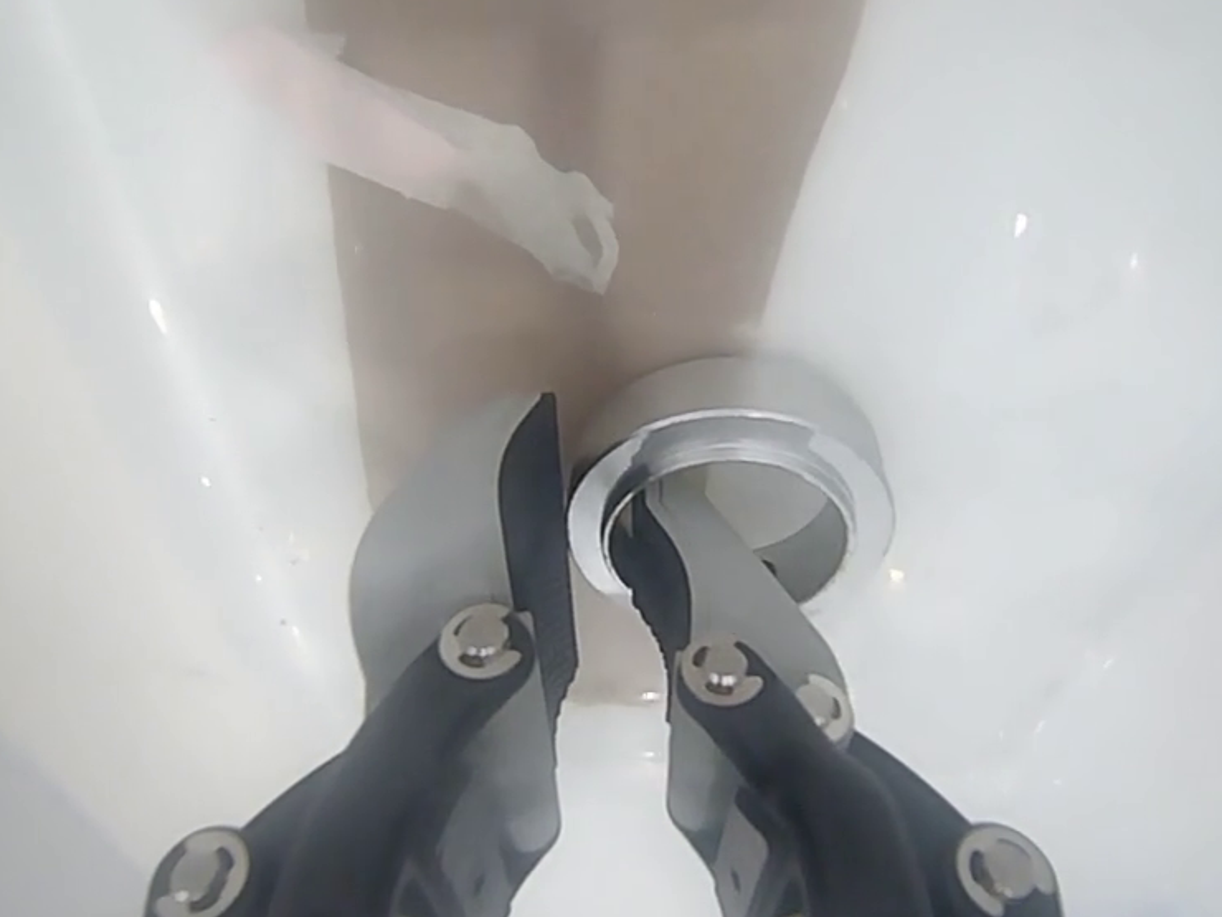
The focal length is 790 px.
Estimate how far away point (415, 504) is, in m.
0.110
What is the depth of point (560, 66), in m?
0.093
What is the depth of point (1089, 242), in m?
0.104
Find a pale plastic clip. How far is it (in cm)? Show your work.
Pixel: (464, 164)
Endpoints: (221, 44), (618, 243)
Size in the image = √((618 - 221)² + (243 - 44)²) = 444 px
True size ≈ 5.4 cm
Depth = focal length × true size / size in the image = 790 × 5.4 / 444 = 9.6 cm
